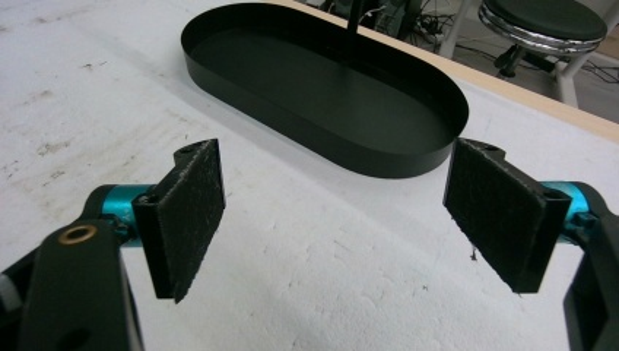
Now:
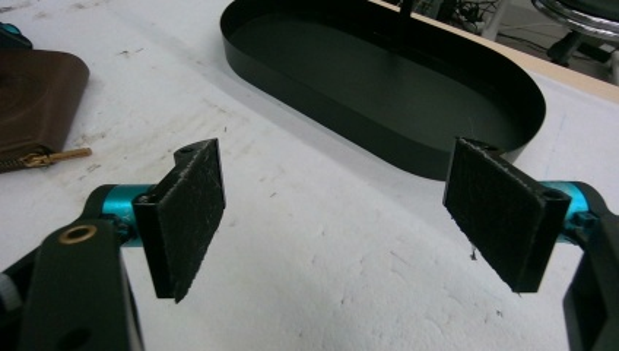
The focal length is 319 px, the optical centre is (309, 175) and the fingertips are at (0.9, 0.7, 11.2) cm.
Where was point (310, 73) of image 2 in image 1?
[267, 85]
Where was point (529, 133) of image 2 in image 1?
[454, 135]
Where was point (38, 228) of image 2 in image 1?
[3, 233]
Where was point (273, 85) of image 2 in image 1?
[232, 96]
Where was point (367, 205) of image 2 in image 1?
[314, 201]
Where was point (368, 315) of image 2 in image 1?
[312, 295]
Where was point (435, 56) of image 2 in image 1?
[381, 68]
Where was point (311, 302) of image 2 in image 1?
[262, 286]
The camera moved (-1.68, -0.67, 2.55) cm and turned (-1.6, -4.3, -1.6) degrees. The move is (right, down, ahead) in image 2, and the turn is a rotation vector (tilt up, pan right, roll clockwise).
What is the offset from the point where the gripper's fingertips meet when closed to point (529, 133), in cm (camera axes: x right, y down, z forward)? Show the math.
Match in image 1: (454, 135)
Lens distortion: small
Without the rotation = (454, 135) rotated by (1.6, 4.3, 1.6) degrees = (486, 129)
Shift in x = 486 − 529 = -43 px
Pixels from centre = 486 − 309 = 177 px
Depth = (focal length × move right − pixels from centre × move ahead) ÷ shift = (319 × (-1.68) − 177 × 2.55) ÷ (-43) = (-535.92 − 451.35) ÷ (-43) = -987.27 ÷ (-43) = 23.0 cm
Right of the camera ≈ 16.1 cm
Down from the camera ≈ -3.0 cm
Offset = (right, down, depth) − fingertips = (16.1, -3.0, 23.0) − (0.9, 0.7, 11.2) = (15.2, -3.7, 11.8) cm
Between the fingers? no
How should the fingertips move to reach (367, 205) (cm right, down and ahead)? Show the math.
Match in image 1: (314, 201)
Lens distortion: small
Without the rotation = (314, 201) rotated by (1.6, 4.3, 1.6) degrees = (337, 193)
Shift in x = 337 − 367 = -30 px
Pixels from centre = 337 − 309 = 28 px
Depth = (focal length × move right − pixels from centre × move ahead) ÷ shift = (319 × (-1.68) − 28 × 2.55) ÷ (-30) = (-535.92 − 71.4) ÷ (-30) = -607.32 ÷ (-30) = 20.2 cm
Right of the camera = (x − centre x) × depth ÷ focal length = (367 − 309) × 20.2 ÷ 319 = 3.7 cm
Down from the camera = (y − centre y) × depth ÷ focal length = (205 − 175) × 20.2 ÷ 319 = 1.9 cm
Offset = (right, down, depth) − fingertips = (3.7, 1.9, 20.2) − (0.9, 0.7, 11.2) = (2.8, 1.2, 9.0) cm
Between the fingers? no
